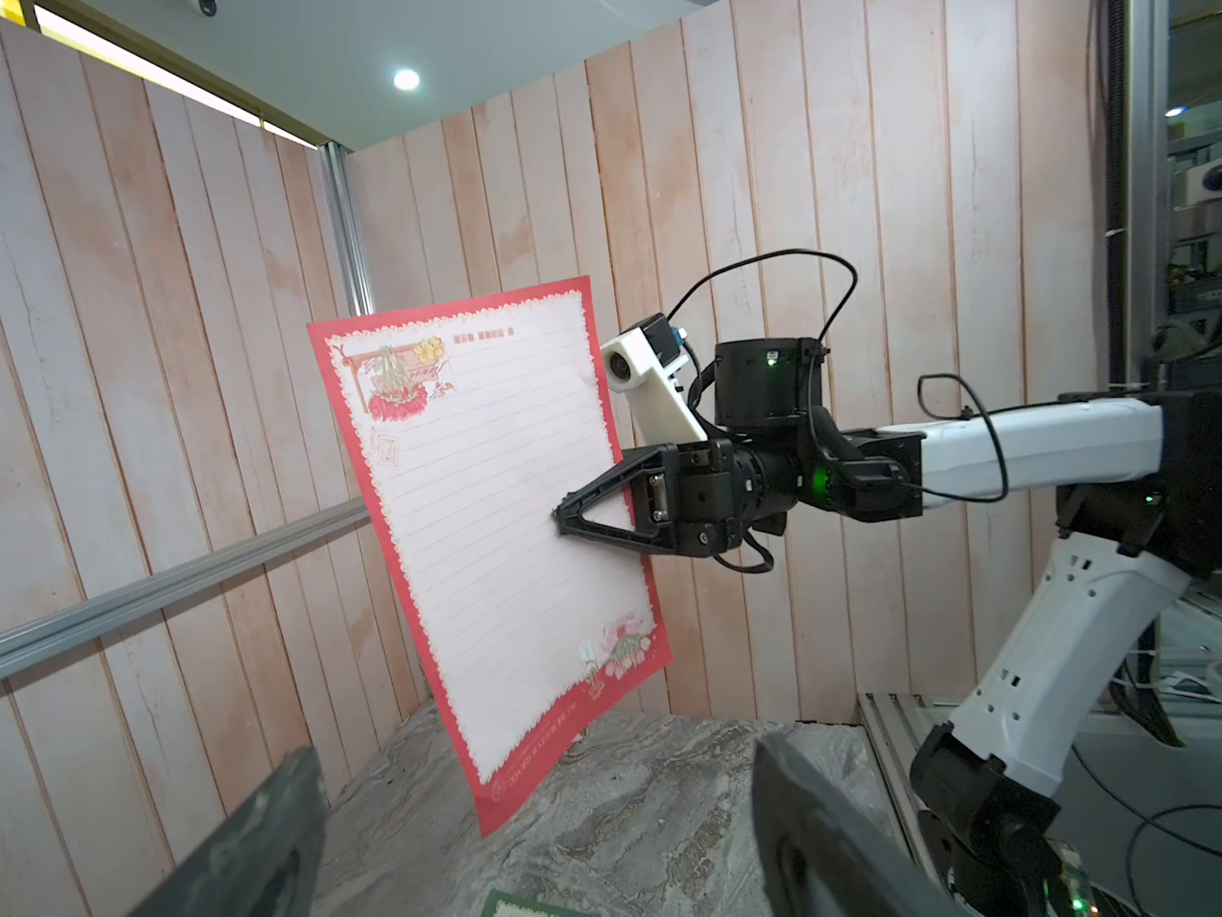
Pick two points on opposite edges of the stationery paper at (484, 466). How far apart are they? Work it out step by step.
Physical span: about 22.7 cm
Edges: (448, 303), (551, 769)
Span in the image = sqrt((551 - 448)^2 + (769 - 303)^2) = 477 px
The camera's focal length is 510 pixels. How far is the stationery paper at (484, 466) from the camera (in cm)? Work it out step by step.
Depth = focal length * physical span / span in the image = 510 * 22.7 / 477 = 24.3 cm
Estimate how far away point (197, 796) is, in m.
0.573
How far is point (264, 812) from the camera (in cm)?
7.6
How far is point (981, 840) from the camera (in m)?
0.433
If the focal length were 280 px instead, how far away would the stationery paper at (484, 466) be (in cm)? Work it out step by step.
Depth = focal length * physical span / span in the image = 280 * 22.7 / 477 = 13.3 cm
